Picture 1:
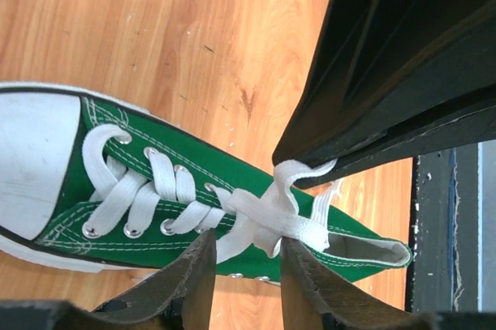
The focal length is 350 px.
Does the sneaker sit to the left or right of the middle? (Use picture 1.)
Left.

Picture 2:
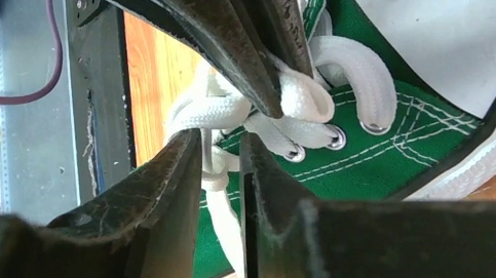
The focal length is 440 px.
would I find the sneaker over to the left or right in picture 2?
Right.

